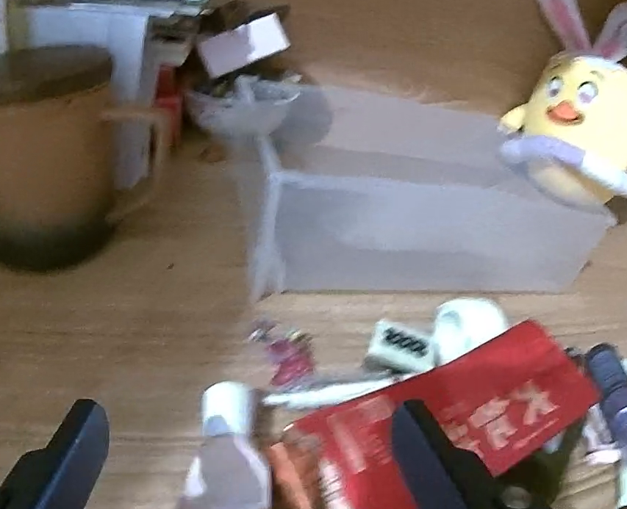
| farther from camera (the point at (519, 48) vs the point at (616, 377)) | point at (519, 48) |
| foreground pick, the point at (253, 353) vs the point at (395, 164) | point at (253, 353) |
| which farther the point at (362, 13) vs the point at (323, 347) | point at (362, 13) |
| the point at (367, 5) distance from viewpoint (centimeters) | 41.9 |
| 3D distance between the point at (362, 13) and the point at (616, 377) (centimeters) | 39.9 |
